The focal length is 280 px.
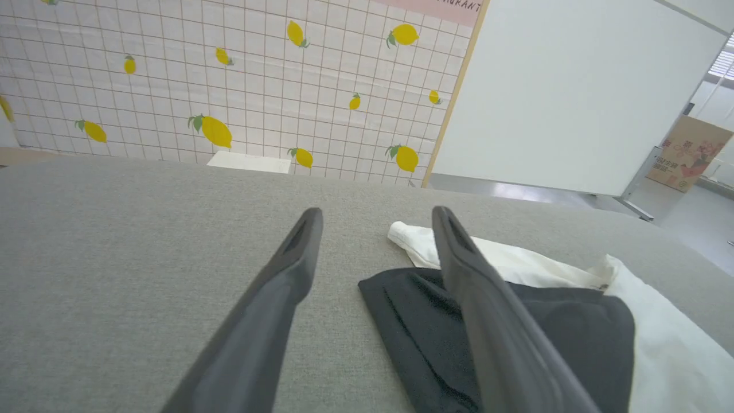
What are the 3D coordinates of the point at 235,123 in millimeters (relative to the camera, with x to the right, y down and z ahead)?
(-380, -215, 816)

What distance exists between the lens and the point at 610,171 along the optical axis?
4.377ft

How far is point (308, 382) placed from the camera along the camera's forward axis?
167mm

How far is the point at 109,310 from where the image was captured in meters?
0.178

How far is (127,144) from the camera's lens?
80.8 centimetres

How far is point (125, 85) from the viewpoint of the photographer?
72.4cm

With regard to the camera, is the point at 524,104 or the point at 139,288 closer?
the point at 139,288

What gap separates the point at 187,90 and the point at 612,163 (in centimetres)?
176.8

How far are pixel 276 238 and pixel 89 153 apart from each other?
934mm

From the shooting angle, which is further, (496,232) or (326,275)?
(496,232)

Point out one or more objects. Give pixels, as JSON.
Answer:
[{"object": "garment", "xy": [550, 321]}]

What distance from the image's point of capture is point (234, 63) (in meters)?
0.732

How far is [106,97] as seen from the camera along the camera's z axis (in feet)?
2.405

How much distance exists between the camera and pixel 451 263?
0.279 ft

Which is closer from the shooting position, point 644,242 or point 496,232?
point 496,232

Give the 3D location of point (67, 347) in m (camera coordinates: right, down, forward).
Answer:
(-0.177, 0.090, 0.154)

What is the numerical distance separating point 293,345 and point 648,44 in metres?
1.577

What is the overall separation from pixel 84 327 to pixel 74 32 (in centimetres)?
86.9
